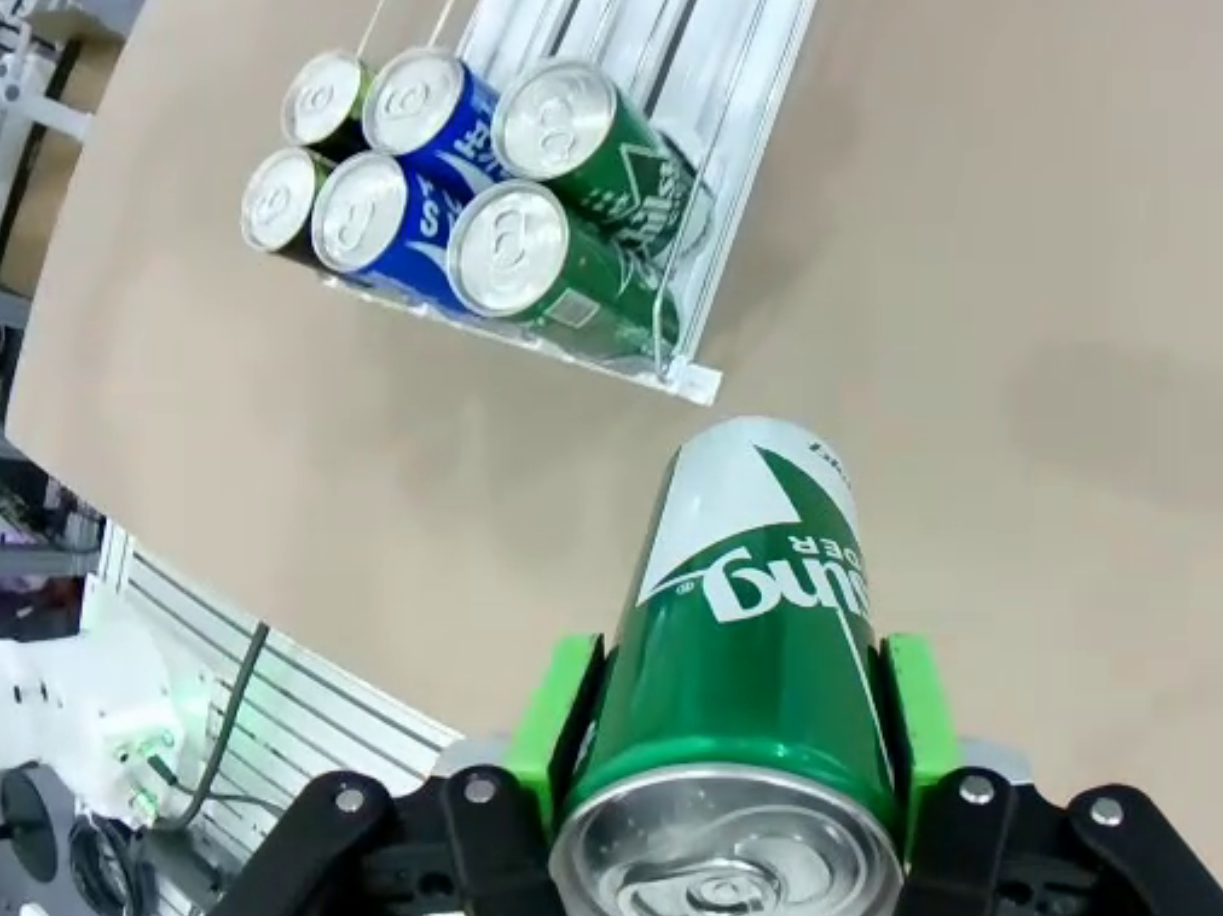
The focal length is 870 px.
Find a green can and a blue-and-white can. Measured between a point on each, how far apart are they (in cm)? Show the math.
Green can: at (528, 262), depth ≈ 30.9 cm
Blue-and-white can: at (383, 218), depth ≈ 32.7 cm
Gap across the image ≈ 7.1 cm
Depth gap = 32.7 - 30.9 = 1.8 cm
Total distance = √(gap across the image² + depth gap²) = √(7.1² + 1.8²) = 7.3 cm
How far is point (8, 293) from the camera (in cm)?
128.8
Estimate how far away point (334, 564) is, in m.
0.49
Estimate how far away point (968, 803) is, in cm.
9.8
